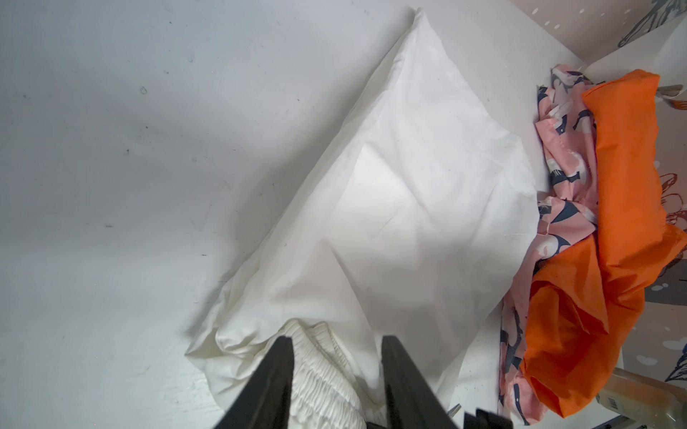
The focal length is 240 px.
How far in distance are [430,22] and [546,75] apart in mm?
314

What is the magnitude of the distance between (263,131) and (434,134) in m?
0.219

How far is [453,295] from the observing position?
0.998 feet

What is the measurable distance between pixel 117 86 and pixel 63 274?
129mm

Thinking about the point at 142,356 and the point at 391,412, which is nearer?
the point at 391,412

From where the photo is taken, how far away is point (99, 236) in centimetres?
16.7

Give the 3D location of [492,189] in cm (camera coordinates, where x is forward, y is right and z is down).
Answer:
(34.8, 22.0, -2.8)

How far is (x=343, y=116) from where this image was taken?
26.4 centimetres

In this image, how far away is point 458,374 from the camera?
0.294 m

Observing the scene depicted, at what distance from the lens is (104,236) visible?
0.168 meters

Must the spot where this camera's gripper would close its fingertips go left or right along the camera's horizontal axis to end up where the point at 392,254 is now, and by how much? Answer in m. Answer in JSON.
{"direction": "right", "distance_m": 0.059}

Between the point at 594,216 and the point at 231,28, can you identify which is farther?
the point at 594,216

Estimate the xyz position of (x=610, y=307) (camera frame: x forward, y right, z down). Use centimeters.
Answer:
(36.8, 41.5, 14.0)

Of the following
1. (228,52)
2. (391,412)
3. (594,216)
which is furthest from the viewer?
(594,216)

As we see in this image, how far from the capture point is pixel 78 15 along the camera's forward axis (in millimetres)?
175

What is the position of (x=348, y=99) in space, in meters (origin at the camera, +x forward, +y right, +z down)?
(0.269, 0.010, -0.116)

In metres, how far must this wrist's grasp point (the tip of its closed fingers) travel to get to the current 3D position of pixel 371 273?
0.168

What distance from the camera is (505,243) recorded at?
0.338 metres

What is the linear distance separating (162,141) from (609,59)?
746 mm

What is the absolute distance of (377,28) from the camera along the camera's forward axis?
30.0 centimetres

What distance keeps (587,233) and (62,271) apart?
2.003 feet

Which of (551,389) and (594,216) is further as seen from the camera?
(594,216)

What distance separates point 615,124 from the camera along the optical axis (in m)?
0.389

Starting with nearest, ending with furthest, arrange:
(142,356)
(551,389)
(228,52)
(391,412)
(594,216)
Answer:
(391,412) < (142,356) < (228,52) < (551,389) < (594,216)

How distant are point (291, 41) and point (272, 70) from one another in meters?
0.040

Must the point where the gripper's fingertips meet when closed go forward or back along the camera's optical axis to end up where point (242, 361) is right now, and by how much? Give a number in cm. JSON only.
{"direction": "forward", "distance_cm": 8.2}

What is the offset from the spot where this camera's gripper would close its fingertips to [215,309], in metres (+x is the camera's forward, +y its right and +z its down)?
(0.090, -0.096, 0.021)
